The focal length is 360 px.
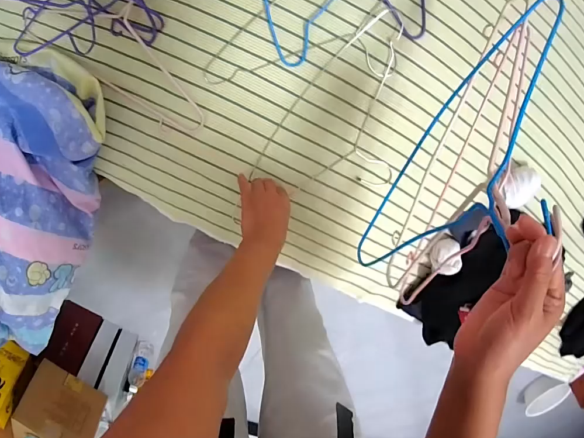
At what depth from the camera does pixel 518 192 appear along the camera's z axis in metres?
0.547

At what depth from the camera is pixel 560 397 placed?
1.614 m

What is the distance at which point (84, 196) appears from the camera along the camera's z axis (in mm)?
603

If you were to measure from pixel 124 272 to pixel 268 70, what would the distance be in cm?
90.8

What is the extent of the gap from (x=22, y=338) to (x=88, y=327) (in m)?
0.517

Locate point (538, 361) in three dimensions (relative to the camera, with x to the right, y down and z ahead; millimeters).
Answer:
(792, 465, 894)

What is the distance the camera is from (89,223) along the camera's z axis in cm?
66.6

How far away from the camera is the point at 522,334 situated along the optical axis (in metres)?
0.206

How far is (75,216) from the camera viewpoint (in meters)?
0.660

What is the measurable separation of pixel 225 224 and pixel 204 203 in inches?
2.13

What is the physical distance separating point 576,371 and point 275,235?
1306 mm

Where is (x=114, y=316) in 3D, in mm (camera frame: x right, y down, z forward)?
(-689, 368, 1231)

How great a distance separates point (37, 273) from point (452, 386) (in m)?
0.743

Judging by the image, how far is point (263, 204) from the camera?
540mm

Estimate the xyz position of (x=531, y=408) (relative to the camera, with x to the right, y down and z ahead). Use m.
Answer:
(1.295, 1.049, 1.440)

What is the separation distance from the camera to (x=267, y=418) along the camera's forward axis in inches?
20.85

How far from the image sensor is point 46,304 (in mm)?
682
